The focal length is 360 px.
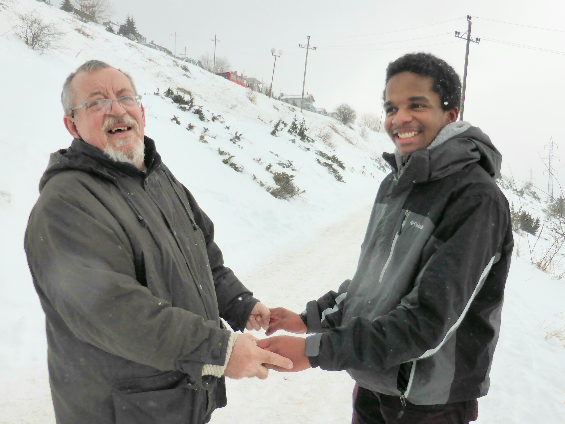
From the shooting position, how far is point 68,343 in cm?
152

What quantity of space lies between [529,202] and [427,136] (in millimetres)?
26913

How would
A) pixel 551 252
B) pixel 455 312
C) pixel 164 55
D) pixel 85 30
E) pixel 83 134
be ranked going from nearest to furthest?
pixel 455 312 → pixel 83 134 → pixel 551 252 → pixel 85 30 → pixel 164 55

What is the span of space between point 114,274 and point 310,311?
1072 millimetres

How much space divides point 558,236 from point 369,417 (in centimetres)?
1649

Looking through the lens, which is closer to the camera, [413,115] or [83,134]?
[413,115]

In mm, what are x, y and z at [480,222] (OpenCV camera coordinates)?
(716, 36, 1238)

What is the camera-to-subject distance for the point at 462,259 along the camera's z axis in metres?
1.24

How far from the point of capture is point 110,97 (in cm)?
188

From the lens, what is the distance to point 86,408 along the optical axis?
1.52m

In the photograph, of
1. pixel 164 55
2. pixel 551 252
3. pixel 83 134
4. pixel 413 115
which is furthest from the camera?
pixel 164 55

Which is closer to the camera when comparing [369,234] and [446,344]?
[446,344]

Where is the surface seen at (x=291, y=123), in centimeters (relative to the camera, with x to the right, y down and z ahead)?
(64, -563, 2259)

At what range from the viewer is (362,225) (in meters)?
9.04

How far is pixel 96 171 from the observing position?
156cm

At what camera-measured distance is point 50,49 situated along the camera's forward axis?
39.0 ft

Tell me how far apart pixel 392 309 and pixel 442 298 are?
0.80 ft

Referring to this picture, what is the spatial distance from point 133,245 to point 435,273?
1.20 meters

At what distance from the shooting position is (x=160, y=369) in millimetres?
1445

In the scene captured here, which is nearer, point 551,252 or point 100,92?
point 100,92

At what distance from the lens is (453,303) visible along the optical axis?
127cm

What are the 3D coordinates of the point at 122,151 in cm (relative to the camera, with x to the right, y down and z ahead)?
(-77, -29, 178)

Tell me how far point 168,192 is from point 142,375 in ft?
3.05
